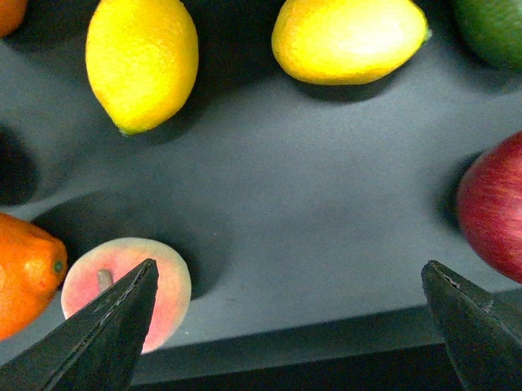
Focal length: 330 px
Input: How deep is the peach at (166, 292) relative to the fingertips, in the gripper's pointing direction in cm? Just the number.
Output: 7.5
Input: Robot, how far are your fingertips from the red apple at (493, 208) in cm? Just the number.
Output: 11.1
Input: Tell me the along-axis distance from the gripper's tips to the green fruit at (489, 28). (Unit: cm) Just the number.
Output: 10.4
Input: Give the horizontal offset in the image from the fingertips to the peach at (166, 292). (Unit: cm) Just the number. Use signs: + is right.
Output: -6.9
Input: What forward advance puts the fingertips level with the dark shelf tier at (310, 204) in cm? Just the number.
Output: 11.5
Input: Across and up/down, how far is the green fruit at (489, 28) from where the TCP is pointing in cm? Just the number. Use signs: + is right and up.
Output: 10.4, 6.3
Input: Homework: given the wrist camera view, must the robot's hand move up or down to point directly at the peach at (166, 292)?
Output: down
